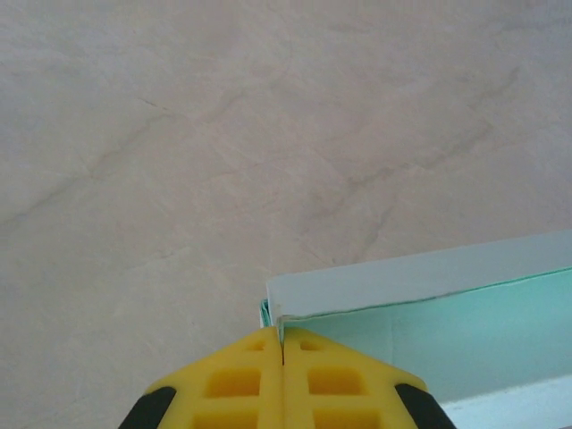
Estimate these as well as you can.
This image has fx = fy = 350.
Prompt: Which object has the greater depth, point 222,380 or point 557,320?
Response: Out of point 222,380 and point 557,320, the one further from the camera is point 557,320.

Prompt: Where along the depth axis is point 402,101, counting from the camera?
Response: The photo places point 402,101 at a depth of 11.7in.

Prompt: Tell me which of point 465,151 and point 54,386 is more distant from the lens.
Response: As for point 465,151 and point 54,386, the farther away is point 465,151.

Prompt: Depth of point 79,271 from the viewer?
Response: Point 79,271 has a depth from the camera of 7.7in.

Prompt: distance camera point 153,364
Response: The distance between the lens and point 153,364 is 7.2in.

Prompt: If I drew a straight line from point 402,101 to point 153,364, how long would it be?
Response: From point 402,101 to point 153,364 it is 10.6in.

